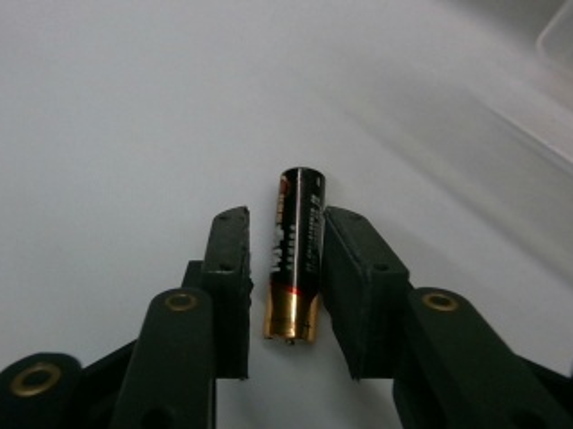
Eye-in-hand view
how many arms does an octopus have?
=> eight
If you measured from the camera, how much farther would the spot at <119, 119> be than the spot at <198, 315> in centimeters?
=> 7cm
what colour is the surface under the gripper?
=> light grey
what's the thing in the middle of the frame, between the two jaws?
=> It's a cylindrical battery.
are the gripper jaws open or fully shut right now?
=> open
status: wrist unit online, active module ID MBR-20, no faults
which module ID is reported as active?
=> MBR-20
